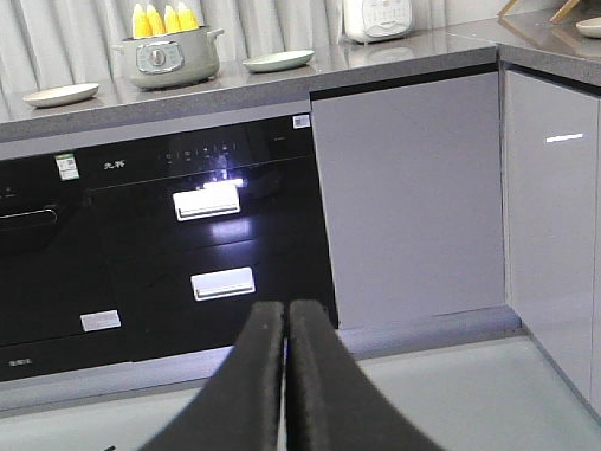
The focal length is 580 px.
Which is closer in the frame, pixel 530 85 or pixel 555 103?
pixel 555 103

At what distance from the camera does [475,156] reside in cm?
150.2

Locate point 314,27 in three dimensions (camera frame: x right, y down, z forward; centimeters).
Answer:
(4.6, -66.6, 195.2)

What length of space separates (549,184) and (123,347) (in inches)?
46.61

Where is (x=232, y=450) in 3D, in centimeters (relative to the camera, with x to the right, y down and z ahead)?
(-0.8, 2.6, 6.8)

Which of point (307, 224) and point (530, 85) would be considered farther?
point (307, 224)

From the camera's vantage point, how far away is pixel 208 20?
194.4cm

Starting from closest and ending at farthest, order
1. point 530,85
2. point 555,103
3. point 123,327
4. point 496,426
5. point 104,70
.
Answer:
point 555,103 < point 530,85 < point 496,426 < point 123,327 < point 104,70

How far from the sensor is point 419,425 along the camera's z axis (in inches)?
56.52

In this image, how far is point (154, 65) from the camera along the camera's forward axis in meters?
1.462

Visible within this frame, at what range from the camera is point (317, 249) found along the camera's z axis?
5.201ft

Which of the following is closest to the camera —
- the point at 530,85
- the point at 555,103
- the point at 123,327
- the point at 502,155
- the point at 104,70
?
the point at 555,103

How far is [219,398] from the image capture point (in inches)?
3.19

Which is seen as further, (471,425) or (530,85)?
(471,425)

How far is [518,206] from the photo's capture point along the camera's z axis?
1.460 m

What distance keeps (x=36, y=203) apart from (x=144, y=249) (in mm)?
293

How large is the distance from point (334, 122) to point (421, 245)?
1.381 ft

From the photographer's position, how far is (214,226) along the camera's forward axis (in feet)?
5.050

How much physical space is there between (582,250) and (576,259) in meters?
0.036

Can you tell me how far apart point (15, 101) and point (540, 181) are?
4.870ft

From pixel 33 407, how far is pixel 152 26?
1.142 metres

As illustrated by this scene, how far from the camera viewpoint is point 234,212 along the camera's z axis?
1.529 meters

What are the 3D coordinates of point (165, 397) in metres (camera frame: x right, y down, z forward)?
(-0.384, 0.486, 1.687)
